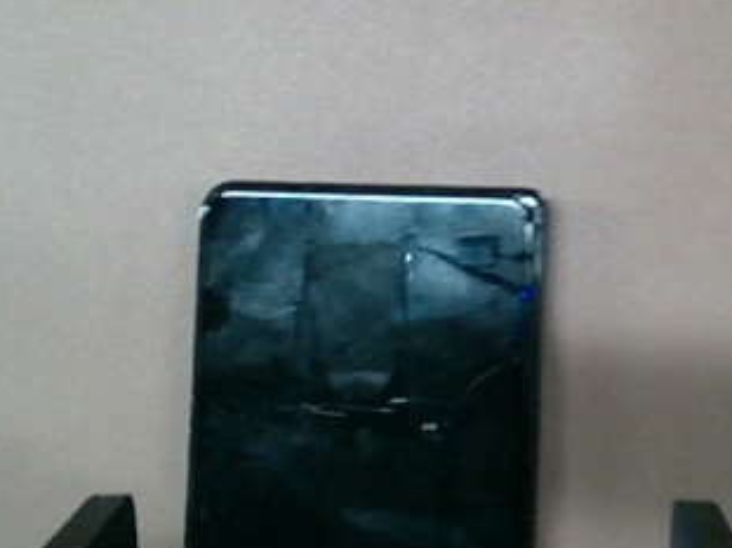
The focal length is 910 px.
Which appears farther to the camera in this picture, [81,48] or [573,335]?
[81,48]

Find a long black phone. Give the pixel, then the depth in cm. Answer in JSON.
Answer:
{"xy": [361, 448], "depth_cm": 18.9}

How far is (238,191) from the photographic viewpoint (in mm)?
194

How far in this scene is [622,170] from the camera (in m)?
0.185

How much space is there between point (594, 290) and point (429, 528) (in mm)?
58

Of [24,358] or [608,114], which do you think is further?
[24,358]

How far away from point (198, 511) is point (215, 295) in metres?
0.044

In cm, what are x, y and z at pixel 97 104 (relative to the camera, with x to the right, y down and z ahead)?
(-6.0, -3.8, 21.0)

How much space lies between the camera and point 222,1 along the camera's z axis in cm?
20.3

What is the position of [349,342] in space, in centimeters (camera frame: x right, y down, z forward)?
(-0.3, 1.4, 18.9)

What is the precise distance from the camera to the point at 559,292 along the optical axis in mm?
189

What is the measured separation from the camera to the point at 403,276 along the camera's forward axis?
7.32 inches

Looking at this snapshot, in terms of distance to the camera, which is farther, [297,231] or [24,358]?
[24,358]

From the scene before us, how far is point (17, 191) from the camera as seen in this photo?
0.705 feet

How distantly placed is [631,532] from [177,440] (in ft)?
0.326

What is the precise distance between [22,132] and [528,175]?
4.53 inches

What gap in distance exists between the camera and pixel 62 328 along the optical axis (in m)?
0.214

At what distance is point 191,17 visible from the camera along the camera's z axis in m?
0.204
